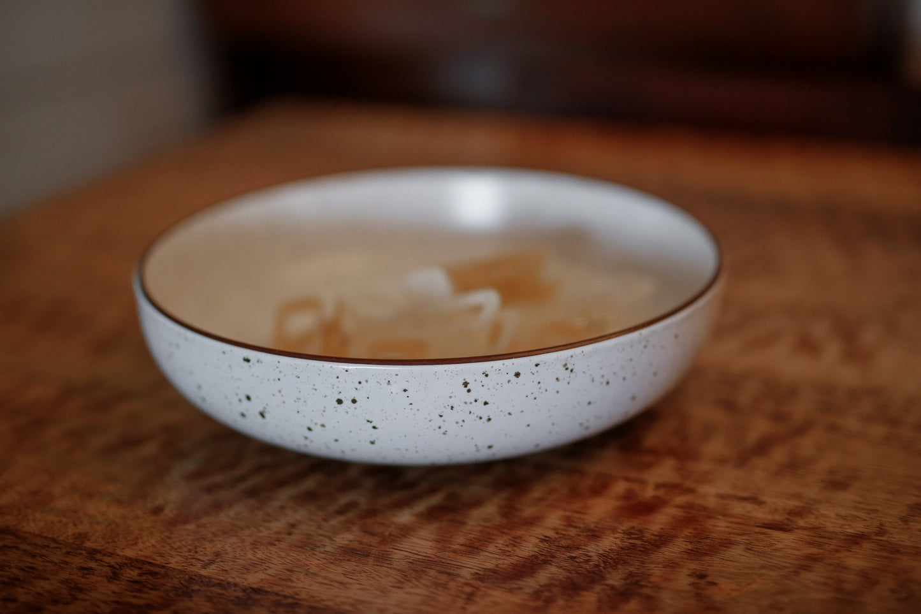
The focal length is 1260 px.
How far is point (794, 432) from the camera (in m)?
0.451
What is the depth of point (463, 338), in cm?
44.9
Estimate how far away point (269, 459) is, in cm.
43.4
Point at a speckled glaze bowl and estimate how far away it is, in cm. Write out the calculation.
Pixel: (424, 389)
Endpoints: (147, 334), (714, 311)
Size in pixels = √((714 − 147)² + (334 − 311)²) = 567 px
Real size ≈ 18.0 cm
Distance = focal length × real size ÷ size in pixels = 1260 × 18.0 ÷ 567 = 40.0 cm
